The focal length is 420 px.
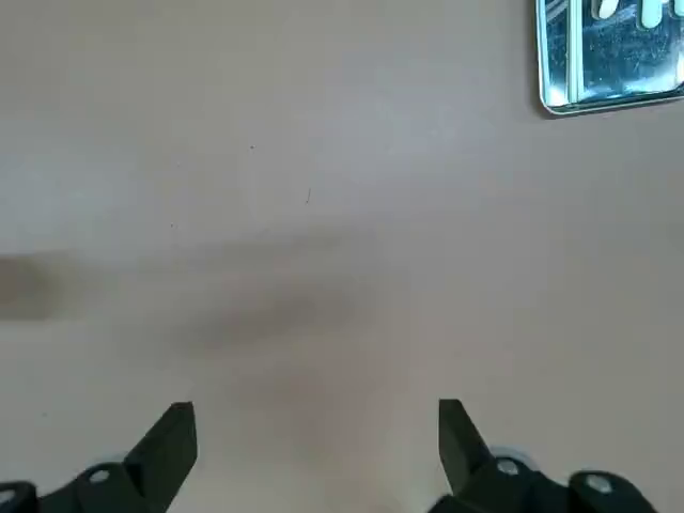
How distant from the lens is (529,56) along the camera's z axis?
0.517m

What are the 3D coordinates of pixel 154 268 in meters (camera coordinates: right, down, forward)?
(-0.265, 0.015, 0.578)

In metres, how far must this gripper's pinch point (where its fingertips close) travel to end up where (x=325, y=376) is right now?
0.461

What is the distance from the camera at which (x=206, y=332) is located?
59.3 centimetres

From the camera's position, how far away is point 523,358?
59.0cm

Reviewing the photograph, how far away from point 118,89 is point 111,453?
0.535m

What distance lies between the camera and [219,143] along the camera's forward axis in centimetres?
54.6

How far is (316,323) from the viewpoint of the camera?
587 millimetres

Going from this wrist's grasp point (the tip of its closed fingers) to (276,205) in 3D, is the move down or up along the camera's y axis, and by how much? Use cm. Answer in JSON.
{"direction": "up", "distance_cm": 12.6}

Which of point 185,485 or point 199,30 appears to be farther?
point 185,485

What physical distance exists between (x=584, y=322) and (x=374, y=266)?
0.306 metres

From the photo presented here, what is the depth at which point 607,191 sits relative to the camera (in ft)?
1.788

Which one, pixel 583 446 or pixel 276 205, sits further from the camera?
pixel 583 446

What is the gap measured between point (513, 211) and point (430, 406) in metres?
0.303

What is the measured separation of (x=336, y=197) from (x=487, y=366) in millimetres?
324

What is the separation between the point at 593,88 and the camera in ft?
1.695

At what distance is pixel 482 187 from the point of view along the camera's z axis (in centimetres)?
54.8

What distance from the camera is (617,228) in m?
0.553

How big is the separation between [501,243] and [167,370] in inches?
20.11

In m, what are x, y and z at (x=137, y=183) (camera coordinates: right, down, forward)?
(-0.279, -0.102, 0.558)

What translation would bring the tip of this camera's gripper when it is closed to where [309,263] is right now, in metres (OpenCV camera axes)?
(-0.038, -0.048, 0.417)

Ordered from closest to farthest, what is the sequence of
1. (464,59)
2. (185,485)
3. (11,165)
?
(464,59)
(11,165)
(185,485)

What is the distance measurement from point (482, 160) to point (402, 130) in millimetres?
113

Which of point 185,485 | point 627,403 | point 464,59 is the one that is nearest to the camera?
point 464,59

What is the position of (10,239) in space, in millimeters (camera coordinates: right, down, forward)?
(-467, -26, 575)

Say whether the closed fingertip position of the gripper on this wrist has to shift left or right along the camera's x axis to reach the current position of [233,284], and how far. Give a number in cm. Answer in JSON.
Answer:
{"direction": "left", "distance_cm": 14.5}
